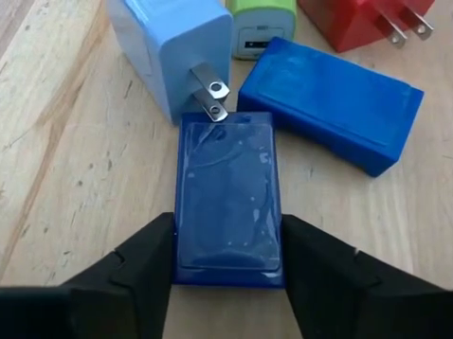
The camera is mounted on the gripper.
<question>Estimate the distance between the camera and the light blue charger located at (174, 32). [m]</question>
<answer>About 0.092 metres.</answer>
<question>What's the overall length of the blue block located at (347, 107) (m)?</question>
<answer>It's 0.059 metres long.</answer>
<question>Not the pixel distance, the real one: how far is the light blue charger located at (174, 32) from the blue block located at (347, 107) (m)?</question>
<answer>Approximately 0.066 metres.</answer>
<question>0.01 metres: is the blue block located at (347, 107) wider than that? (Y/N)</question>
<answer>Y.</answer>
